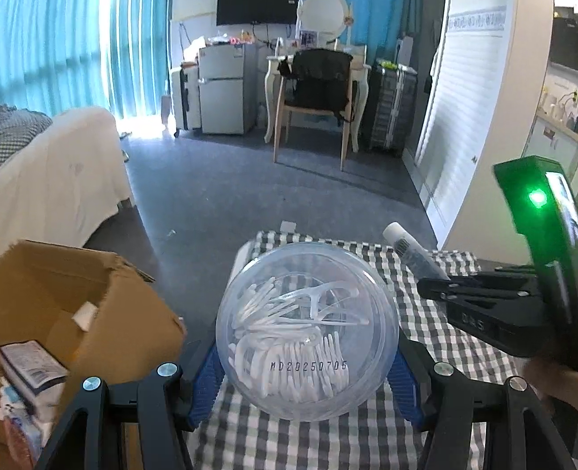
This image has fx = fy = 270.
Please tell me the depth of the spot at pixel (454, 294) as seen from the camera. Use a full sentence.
The estimated depth of the spot at pixel (454, 294) from the camera is 157 mm.
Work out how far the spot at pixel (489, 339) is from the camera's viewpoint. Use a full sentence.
The photo places the spot at pixel (489, 339) at a depth of 107 mm.
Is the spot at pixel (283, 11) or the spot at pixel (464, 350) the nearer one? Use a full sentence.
Of the spot at pixel (283, 11) and the spot at pixel (464, 350), the camera is closer to the spot at pixel (464, 350).
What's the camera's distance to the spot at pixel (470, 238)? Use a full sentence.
The photo places the spot at pixel (470, 238) at a depth of 1083 mm.
